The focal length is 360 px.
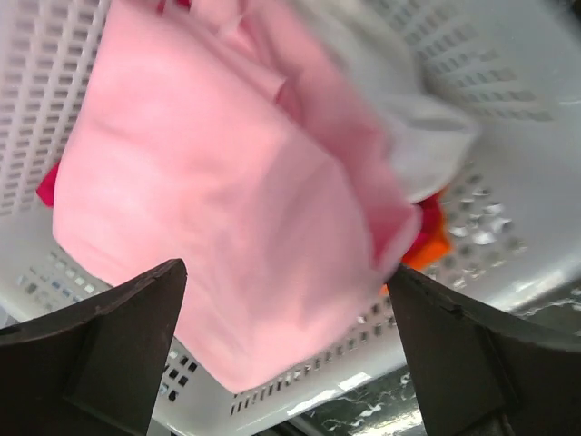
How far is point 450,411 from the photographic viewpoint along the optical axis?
0.323 ft

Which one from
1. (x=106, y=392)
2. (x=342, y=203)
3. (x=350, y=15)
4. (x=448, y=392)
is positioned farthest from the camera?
(x=350, y=15)

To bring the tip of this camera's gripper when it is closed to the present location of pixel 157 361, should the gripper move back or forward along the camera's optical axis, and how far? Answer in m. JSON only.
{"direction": "back", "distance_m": 0.036}

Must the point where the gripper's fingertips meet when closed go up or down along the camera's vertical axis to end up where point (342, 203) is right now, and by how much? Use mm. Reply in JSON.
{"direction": "up", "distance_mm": 26}

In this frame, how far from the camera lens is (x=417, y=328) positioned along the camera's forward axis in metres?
0.12

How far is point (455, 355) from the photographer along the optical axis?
0.10 meters

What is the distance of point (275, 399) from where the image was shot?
0.24m

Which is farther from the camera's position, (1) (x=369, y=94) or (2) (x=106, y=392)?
(1) (x=369, y=94)

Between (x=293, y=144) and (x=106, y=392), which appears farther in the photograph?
(x=293, y=144)

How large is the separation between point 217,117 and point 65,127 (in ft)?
0.44

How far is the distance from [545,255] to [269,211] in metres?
0.12

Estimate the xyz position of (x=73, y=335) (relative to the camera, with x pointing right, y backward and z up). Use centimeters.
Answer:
(-4.2, -6.8, -2.2)

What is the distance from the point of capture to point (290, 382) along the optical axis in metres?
0.23

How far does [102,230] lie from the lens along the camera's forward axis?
0.20 m

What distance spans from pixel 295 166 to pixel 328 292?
0.183ft

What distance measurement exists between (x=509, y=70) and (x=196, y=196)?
139 mm

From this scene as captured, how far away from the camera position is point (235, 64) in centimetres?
15.8

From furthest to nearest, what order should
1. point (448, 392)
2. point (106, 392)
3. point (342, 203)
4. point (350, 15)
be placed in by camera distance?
point (350, 15)
point (342, 203)
point (448, 392)
point (106, 392)

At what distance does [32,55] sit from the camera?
0.573ft

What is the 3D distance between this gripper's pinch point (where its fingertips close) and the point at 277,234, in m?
0.02

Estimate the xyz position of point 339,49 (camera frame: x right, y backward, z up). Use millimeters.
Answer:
(23, -166, 81)

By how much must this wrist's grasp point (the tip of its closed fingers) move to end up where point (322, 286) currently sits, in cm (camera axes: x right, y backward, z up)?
(1.5, -0.3, -0.9)

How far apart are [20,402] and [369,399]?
14.47 inches

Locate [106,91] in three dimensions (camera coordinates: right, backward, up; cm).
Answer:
(-9.4, -17.7, 6.6)

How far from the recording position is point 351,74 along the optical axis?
16.5 cm

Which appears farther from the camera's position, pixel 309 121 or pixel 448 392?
pixel 309 121

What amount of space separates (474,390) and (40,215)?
0.32 m
